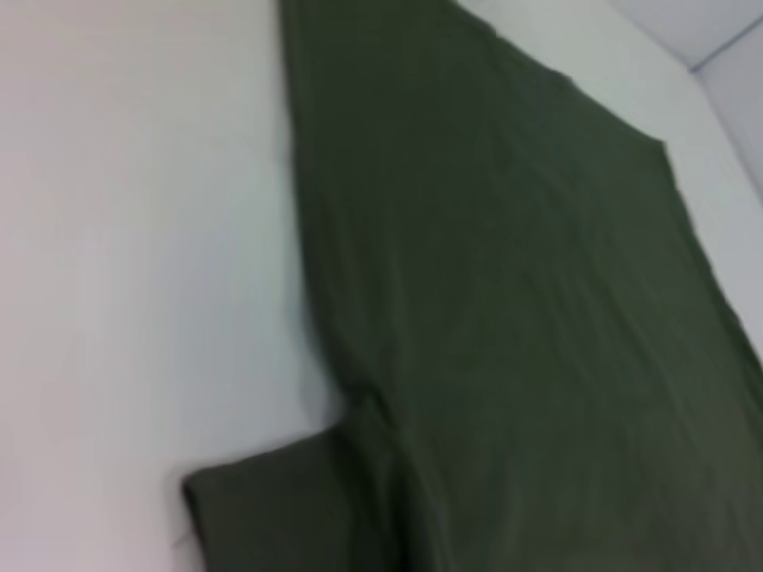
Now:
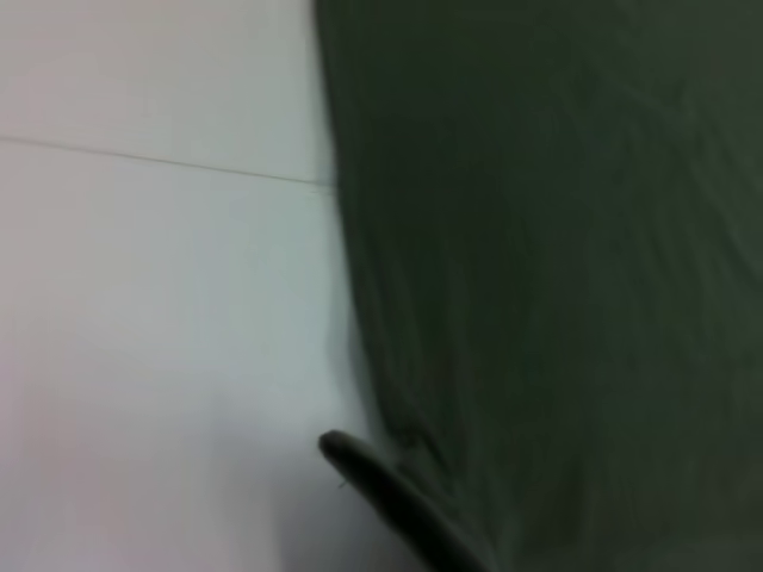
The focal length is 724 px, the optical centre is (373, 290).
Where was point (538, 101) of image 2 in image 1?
[468, 153]
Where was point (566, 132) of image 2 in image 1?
[490, 185]
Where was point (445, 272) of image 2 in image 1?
[386, 268]
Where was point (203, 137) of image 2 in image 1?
[173, 86]
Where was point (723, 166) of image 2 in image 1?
[610, 249]
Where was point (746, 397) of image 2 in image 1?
[632, 443]
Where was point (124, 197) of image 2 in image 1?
[90, 113]
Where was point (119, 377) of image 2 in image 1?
[64, 275]
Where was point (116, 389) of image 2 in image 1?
[59, 286]
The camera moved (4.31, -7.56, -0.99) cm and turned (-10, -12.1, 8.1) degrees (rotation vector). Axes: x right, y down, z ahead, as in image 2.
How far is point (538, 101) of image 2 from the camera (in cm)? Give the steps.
In image 1: (468, 153)
Lens distortion: small
With the camera's turn undone = (468, 153) rotated by (10, 12.1, -8.1) degrees = (607, -20)
Disparity in y = -20 - 101 = -121 px
Pixels from centre = -20 - 290 = -310 px
Depth = (focal length * move down - pixels from centre * move ahead) / disparity = (724 * (-7.56) - (-310) * (-0.99)) / (-121) = (-5473.44 - 306.9) / (-121) = -5780.34 / (-121) = 47.8 cm
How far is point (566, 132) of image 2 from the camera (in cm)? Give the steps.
In image 1: (490, 185)
Lens distortion: small
With the camera's turn undone = (490, 185) rotated by (10, 12.1, -8.1) degrees = (637, 12)
Disparity in y = 12 - 132 = -120 px
Pixels from centre = 12 - 290 = -278 px
Depth = (focal length * move down - pixels from centre * move ahead) / disparity = (724 * (-7.56) - (-278) * (-0.99)) / (-120) = (-5473.44 - 275.22) / (-120) = -5748.66 / (-120) = 47.9 cm
